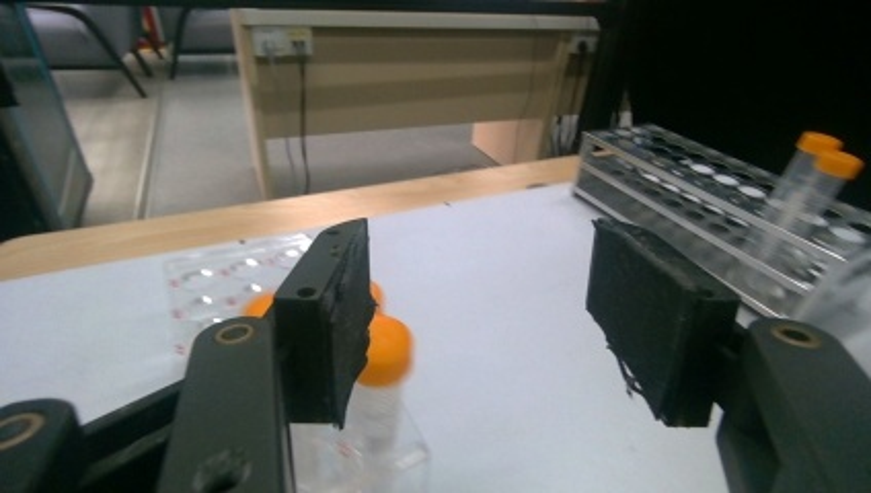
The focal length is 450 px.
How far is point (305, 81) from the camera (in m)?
1.429
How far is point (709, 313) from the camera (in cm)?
7.1
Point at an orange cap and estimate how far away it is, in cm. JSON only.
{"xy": [389, 364], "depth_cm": 13.0}
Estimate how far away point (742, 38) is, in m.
1.051
